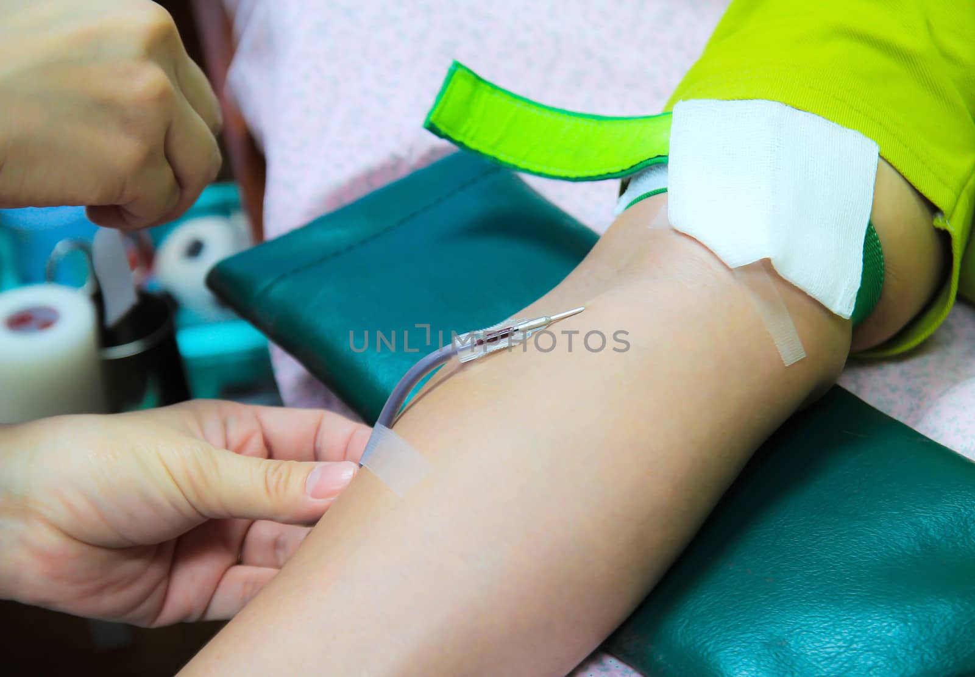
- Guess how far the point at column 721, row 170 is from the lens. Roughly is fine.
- Depth: 0.41m.
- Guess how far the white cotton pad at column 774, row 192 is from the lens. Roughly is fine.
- Depth: 0.40m.
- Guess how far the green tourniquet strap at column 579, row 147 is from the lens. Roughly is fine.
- Depth: 0.48m.
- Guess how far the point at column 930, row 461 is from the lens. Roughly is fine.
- Depth: 0.41m.
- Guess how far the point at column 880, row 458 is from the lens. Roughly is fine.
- Depth: 0.41m.
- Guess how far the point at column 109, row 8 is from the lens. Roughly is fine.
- Depth: 0.43m.
